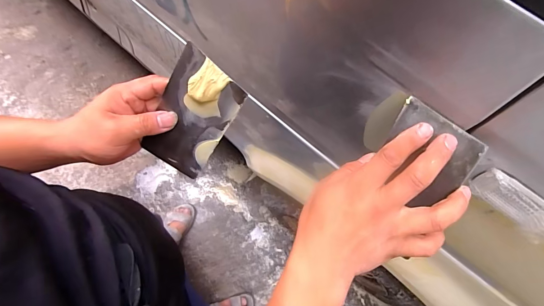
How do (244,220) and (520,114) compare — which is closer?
(520,114)

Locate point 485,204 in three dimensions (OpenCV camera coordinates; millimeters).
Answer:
(212, 52, 312)

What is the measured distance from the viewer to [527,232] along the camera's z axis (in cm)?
28.1

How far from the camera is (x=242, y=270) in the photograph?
1.237m

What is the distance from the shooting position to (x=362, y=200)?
10.14 inches

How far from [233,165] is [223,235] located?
30.0 centimetres

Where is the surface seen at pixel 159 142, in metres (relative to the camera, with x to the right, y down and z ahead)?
(-0.126, -0.012, 0.352)

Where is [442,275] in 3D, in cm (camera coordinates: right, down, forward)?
(27.0, 19.4, 49.9)

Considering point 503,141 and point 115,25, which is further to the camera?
point 115,25

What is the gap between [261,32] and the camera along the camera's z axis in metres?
0.467

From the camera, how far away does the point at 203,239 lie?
4.194ft

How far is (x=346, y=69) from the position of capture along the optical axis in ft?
1.020

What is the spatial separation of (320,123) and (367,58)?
142 mm

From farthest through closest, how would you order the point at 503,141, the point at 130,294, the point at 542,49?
the point at 130,294, the point at 503,141, the point at 542,49

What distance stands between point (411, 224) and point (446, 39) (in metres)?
0.144

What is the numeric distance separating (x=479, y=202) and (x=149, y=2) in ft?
1.824

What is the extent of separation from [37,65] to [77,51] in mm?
205

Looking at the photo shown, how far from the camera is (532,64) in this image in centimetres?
20.2

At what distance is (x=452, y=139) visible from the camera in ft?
0.862

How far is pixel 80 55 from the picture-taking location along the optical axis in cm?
155.8

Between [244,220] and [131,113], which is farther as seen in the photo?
[244,220]

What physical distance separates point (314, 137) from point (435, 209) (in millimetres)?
233

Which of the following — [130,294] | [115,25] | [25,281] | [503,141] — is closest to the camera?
[25,281]
